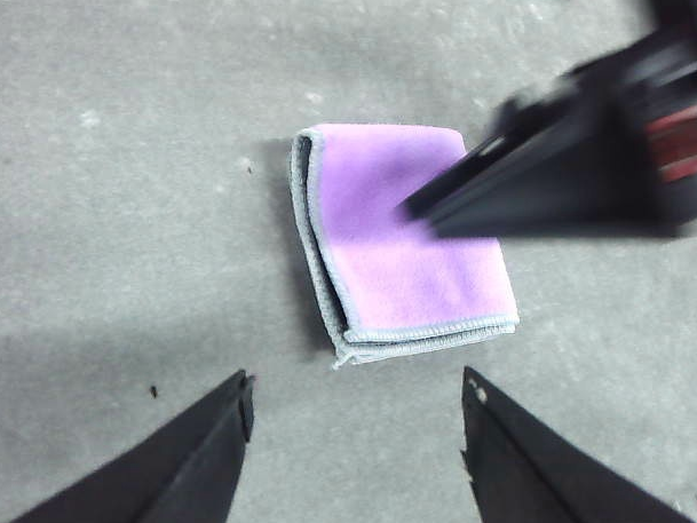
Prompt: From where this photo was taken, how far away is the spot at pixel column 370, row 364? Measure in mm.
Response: Approximately 274 millimetres

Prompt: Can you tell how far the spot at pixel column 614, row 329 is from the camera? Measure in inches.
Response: Approximately 13.7 inches

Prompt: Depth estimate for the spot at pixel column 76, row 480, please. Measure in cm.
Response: Approximately 21.0 centimetres

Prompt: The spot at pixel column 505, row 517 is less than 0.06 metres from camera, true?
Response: No

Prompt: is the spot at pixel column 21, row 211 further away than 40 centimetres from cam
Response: No

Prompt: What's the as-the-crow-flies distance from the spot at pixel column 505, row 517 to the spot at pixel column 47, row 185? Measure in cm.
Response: Approximately 24.0 centimetres

